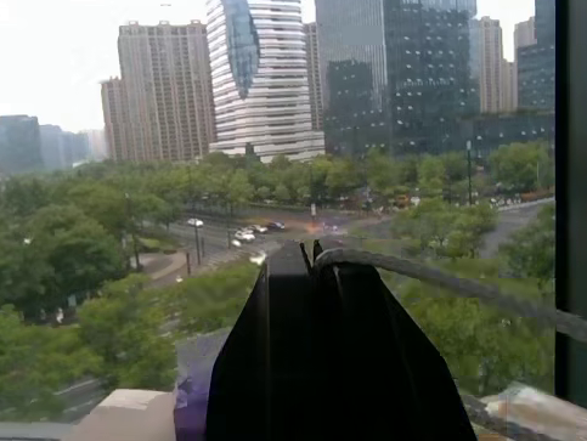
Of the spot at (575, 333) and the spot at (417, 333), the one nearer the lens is the spot at (417, 333).
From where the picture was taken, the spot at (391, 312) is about 3 in away.
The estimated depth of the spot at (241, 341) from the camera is 3 in.
